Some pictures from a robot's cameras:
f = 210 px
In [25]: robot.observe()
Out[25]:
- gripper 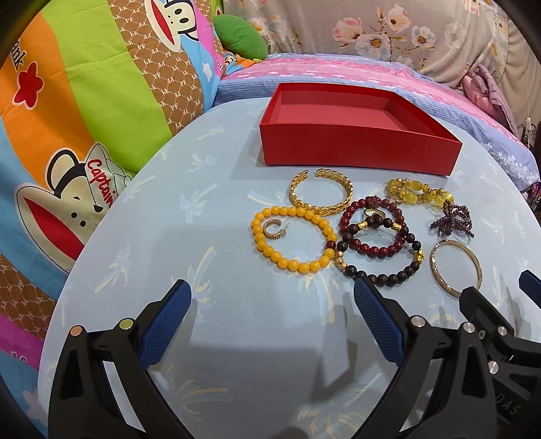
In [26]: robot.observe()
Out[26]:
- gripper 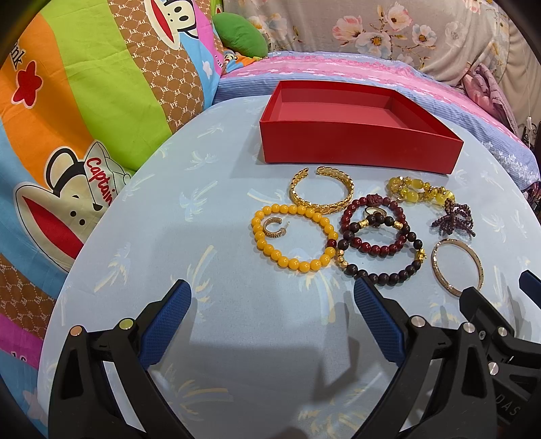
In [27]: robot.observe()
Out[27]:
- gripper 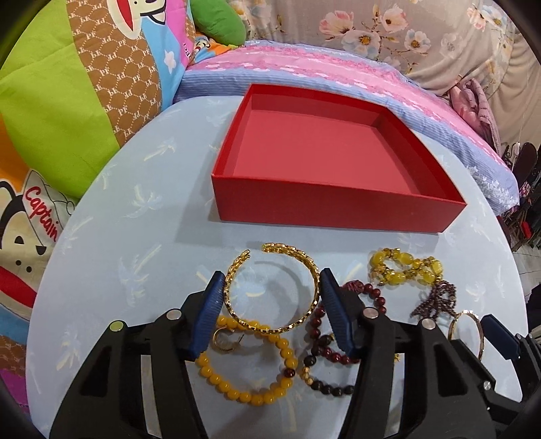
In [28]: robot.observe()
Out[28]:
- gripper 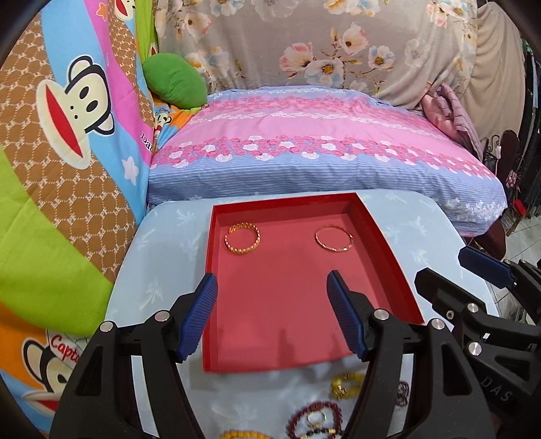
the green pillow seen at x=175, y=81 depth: 62.2 centimeters
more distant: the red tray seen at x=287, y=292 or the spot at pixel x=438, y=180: The spot at pixel x=438, y=180
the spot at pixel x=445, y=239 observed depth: 30.3 centimeters
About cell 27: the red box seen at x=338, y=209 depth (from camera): 15.2 centimeters
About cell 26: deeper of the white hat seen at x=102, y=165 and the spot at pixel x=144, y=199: The white hat seen at x=102, y=165
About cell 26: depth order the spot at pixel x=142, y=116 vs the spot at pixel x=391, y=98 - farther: The spot at pixel x=391, y=98
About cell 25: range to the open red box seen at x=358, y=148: 19.0 centimeters
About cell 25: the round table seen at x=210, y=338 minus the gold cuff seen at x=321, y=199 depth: -7.1 centimeters
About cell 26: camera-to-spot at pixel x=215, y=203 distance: 18.8 centimeters
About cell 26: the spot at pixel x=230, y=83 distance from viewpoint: 46.9 centimeters
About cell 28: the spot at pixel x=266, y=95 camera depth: 87.9 centimeters
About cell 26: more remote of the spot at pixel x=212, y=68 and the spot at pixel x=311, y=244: The spot at pixel x=212, y=68
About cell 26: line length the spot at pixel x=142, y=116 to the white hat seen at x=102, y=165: 10.2 centimeters
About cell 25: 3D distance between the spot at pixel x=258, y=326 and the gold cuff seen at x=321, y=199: 11.9 centimeters
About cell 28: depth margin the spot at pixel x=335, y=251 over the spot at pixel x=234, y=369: 11.4 centimeters
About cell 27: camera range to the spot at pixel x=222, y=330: 12.0 centimeters
